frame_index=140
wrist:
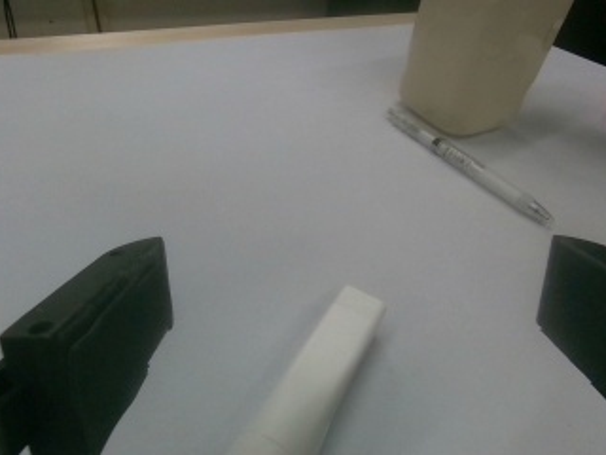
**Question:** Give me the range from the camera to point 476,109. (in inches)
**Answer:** approximately 11.7 inches

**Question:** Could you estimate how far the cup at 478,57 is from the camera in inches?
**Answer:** approximately 10.7 inches

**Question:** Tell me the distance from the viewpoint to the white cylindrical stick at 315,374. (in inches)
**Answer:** approximately 5.4 inches

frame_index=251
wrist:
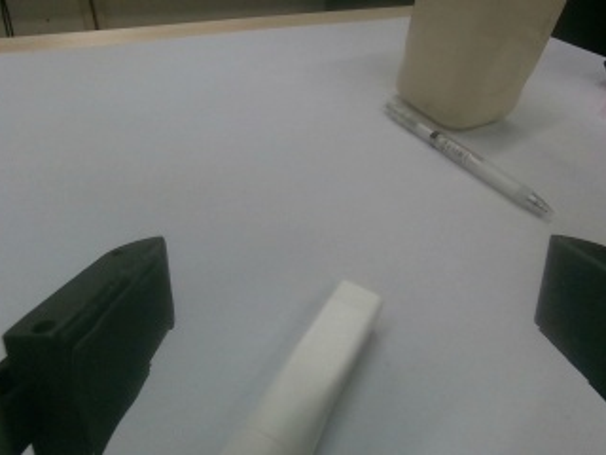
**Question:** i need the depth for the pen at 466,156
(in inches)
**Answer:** approximately 10.9 inches

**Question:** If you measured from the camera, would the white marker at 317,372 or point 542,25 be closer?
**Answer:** the white marker at 317,372

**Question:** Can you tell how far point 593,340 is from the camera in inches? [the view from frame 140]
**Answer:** approximately 2.9 inches

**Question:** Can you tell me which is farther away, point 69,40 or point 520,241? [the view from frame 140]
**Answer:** point 69,40

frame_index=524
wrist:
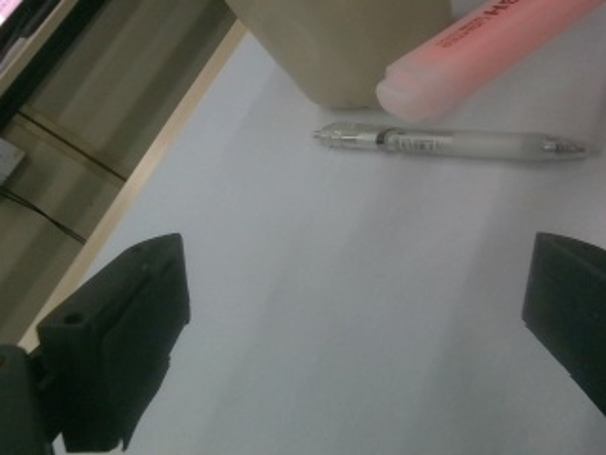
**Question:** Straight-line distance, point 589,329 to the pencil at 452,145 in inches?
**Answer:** approximately 5.0 inches

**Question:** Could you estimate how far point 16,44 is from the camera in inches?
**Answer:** approximately 55.7 inches

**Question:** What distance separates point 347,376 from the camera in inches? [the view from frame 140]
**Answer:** approximately 5.5 inches

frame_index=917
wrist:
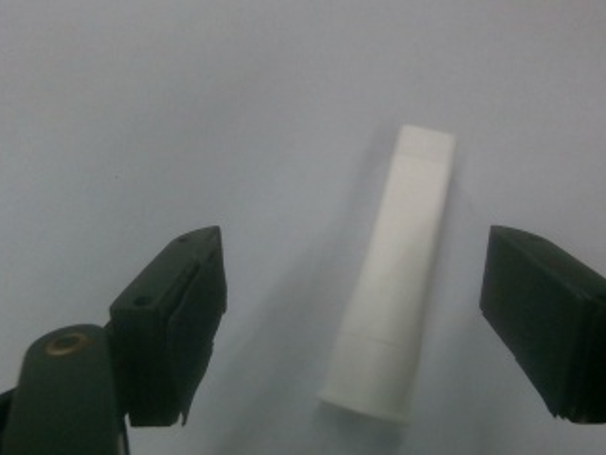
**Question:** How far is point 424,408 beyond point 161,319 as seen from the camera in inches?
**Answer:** approximately 2.3 inches

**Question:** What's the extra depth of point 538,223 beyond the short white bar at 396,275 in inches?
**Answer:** approximately 1.0 inches

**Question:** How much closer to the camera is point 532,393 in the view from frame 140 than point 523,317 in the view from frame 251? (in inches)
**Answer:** 1.0 inches

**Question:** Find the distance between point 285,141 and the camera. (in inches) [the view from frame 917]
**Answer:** approximately 6.3 inches

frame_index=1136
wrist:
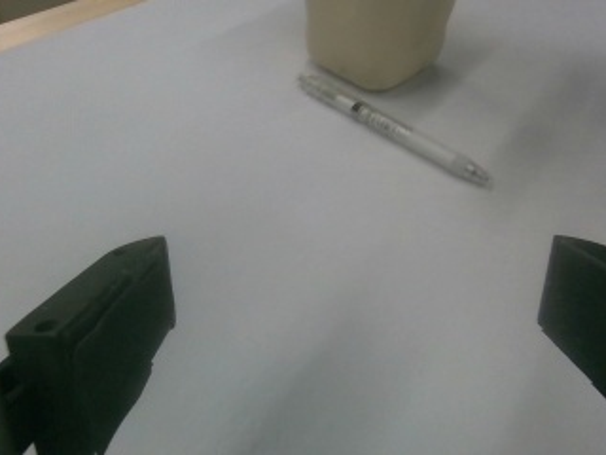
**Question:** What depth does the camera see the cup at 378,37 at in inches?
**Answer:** approximately 9.7 inches

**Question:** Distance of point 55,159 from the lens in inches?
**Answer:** approximately 9.7 inches

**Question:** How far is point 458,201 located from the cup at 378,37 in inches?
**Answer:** approximately 4.4 inches

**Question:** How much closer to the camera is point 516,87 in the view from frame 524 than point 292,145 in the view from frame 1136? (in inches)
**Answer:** 2.5 inches

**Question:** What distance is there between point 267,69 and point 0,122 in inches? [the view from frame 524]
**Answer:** approximately 31.7 inches

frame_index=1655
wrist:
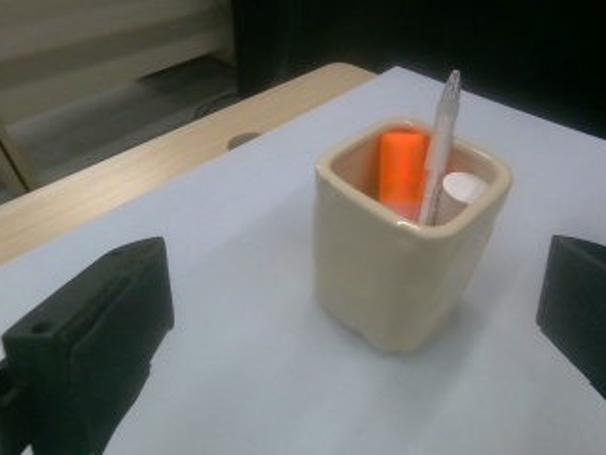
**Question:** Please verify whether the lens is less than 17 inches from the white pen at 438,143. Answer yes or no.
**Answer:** yes

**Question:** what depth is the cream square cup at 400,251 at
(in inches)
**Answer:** approximately 7.2 inches

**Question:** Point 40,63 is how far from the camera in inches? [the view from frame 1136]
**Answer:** approximately 12.2 inches

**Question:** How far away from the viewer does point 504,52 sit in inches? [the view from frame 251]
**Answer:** approximately 10.7 inches

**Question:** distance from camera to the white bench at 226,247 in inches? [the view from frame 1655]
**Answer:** approximately 12.3 inches

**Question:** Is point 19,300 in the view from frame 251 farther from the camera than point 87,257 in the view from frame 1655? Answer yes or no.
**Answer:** no

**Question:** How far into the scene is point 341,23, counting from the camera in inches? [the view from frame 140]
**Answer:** approximately 22.9 inches

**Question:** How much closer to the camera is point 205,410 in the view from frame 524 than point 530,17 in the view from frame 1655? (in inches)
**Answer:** 16.1 inches

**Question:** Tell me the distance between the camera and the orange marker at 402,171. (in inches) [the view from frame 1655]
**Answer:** approximately 9.3 inches

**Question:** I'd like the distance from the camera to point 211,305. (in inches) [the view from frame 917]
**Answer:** approximately 3.4 inches

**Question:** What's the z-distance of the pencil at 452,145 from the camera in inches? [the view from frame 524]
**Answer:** approximately 7.3 inches

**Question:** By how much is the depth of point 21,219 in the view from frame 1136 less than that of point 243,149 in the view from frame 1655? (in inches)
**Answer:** 7.4 inches

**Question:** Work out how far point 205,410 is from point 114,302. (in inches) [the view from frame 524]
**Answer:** approximately 6.3 inches

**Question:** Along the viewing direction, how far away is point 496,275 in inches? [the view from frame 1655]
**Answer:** approximately 11.6 inches

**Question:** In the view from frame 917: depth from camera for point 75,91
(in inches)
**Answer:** approximately 6.9 inches

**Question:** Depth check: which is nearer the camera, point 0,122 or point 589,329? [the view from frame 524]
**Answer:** point 589,329

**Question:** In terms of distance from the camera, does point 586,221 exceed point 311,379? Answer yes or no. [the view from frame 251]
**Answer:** yes

